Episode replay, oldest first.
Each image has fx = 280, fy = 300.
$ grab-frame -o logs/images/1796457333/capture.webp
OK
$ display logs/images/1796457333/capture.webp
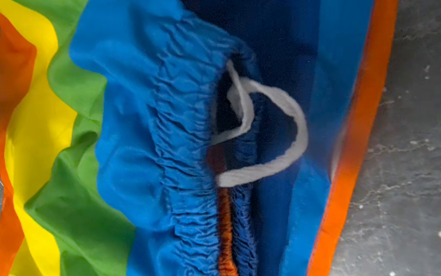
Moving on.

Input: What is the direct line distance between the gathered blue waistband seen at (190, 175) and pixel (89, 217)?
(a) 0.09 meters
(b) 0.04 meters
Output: a
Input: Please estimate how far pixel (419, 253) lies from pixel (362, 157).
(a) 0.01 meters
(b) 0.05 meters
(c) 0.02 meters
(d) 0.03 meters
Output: b
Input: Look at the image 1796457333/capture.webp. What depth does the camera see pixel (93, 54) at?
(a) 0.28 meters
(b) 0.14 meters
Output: b
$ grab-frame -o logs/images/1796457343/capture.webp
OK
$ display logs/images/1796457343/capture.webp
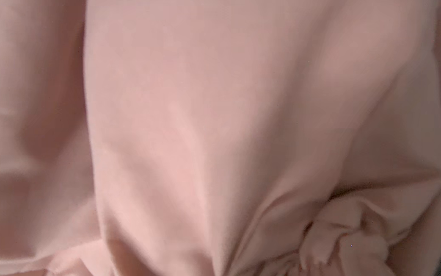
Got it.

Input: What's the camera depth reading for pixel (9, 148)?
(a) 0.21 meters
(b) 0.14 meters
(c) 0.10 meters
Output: c
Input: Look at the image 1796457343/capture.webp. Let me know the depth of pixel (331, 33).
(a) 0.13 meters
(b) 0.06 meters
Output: b
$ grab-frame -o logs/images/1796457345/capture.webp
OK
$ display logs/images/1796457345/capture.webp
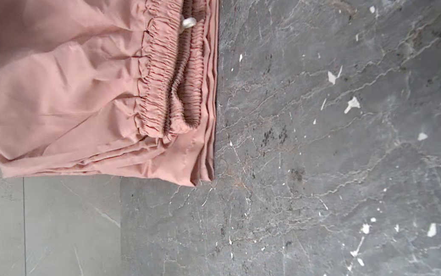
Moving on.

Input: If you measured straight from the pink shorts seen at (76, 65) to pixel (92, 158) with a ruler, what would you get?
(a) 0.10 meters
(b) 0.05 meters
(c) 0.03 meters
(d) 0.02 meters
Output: a
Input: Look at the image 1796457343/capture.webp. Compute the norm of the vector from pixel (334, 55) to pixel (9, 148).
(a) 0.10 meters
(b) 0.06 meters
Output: a
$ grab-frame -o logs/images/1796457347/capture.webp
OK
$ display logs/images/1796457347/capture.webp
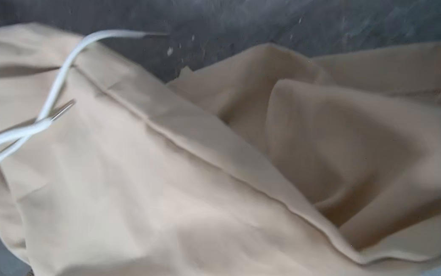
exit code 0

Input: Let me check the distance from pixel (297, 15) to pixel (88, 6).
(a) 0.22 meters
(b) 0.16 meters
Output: a
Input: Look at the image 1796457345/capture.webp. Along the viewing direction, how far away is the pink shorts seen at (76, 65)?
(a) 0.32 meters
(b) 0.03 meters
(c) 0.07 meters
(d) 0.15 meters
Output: a
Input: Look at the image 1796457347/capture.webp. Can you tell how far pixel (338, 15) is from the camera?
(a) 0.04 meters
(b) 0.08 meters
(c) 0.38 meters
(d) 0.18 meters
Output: d
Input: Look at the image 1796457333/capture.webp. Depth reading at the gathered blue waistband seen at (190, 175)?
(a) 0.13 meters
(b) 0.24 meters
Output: a
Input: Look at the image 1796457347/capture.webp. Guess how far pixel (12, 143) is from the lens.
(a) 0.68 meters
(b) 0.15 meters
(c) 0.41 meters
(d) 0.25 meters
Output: d
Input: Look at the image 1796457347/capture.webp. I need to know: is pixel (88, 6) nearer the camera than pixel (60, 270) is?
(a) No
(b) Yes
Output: a
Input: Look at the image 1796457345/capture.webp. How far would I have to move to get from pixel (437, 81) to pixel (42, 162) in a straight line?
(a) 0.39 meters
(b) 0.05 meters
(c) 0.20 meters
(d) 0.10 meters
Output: a
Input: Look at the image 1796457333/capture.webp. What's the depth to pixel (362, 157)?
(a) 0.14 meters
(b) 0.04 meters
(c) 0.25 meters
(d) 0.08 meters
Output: a
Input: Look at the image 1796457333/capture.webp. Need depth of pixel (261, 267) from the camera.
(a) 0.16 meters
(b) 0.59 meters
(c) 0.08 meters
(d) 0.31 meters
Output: a
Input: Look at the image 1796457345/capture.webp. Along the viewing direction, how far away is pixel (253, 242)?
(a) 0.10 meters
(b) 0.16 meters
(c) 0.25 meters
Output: c
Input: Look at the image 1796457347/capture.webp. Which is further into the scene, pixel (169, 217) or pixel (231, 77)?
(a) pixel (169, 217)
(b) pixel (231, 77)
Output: b
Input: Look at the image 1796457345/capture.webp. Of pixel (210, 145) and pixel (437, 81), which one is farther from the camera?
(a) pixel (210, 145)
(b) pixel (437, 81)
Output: a
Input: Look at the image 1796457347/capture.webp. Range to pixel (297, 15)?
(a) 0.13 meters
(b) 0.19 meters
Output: b
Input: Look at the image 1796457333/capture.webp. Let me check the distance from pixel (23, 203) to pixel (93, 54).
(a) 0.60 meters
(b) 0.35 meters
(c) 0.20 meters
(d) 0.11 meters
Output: d
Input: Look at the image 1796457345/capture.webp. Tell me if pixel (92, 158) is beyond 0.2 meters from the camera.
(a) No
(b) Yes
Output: b
